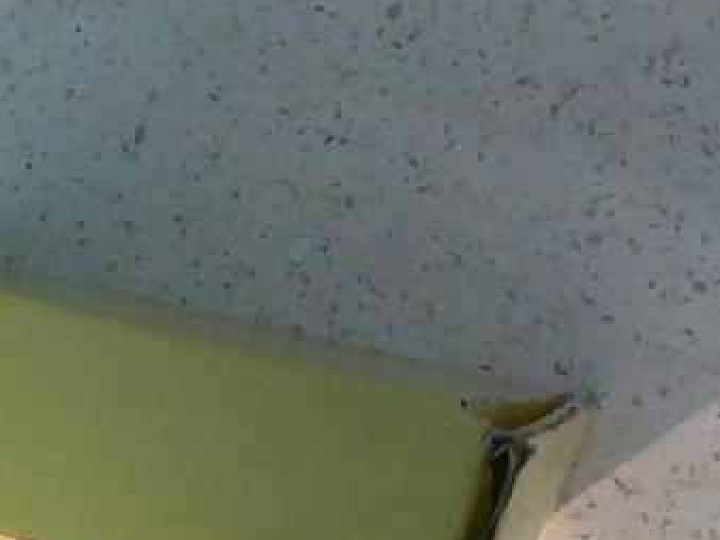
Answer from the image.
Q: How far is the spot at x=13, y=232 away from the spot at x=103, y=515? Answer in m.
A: 0.21 metres
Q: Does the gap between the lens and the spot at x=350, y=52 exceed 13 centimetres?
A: yes
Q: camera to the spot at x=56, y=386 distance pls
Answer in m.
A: 0.10 metres
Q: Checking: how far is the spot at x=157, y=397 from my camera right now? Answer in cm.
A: 10 centimetres
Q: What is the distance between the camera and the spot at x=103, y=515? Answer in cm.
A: 9 centimetres
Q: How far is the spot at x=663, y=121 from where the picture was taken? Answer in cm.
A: 22 centimetres
